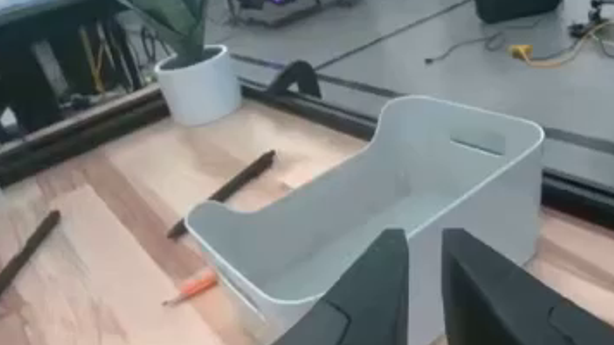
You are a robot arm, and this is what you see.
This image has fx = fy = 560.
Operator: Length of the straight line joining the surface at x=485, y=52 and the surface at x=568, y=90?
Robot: about 30.3 inches
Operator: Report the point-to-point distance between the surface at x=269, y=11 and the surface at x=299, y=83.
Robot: about 176.3 inches
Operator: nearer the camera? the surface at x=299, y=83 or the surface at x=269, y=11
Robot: the surface at x=299, y=83
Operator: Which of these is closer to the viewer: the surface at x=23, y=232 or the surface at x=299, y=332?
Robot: the surface at x=299, y=332
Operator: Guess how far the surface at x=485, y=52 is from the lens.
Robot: about 121.8 inches
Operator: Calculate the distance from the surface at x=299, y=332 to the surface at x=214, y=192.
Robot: about 18.6 inches
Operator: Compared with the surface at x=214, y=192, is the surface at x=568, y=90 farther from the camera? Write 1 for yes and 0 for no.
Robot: 1
